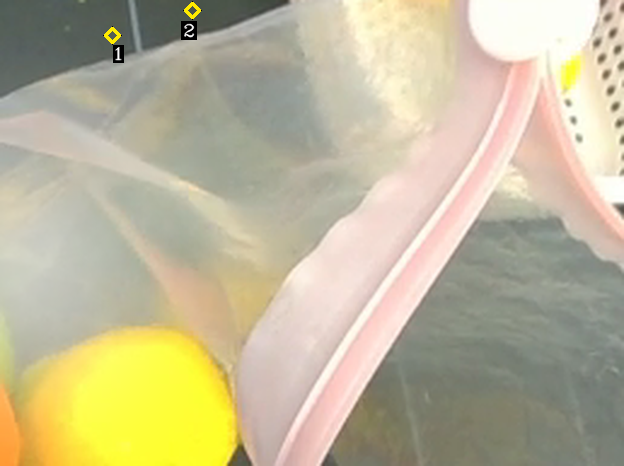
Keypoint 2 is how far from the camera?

49.6 centimetres

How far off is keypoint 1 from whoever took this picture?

47.0 centimetres

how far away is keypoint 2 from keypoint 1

4.7 centimetres

